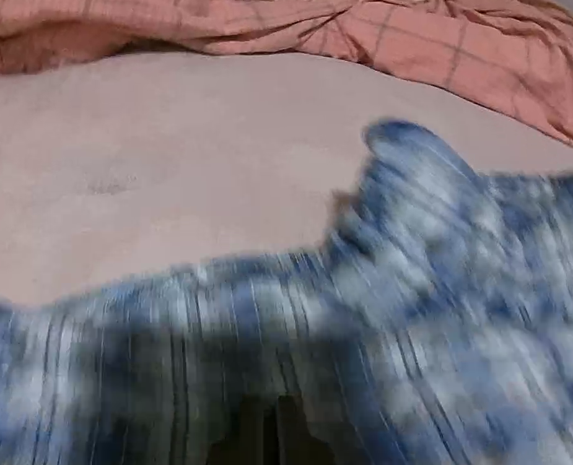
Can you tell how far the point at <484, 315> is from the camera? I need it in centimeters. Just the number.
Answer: 14.5
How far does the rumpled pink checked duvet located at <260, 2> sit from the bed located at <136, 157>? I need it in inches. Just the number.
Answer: 14.8
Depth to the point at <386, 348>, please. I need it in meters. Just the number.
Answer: 0.125
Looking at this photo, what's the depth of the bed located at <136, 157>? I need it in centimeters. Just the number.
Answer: 22.5
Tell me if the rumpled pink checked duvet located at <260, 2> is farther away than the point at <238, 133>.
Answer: yes
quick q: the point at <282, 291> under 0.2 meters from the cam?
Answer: yes
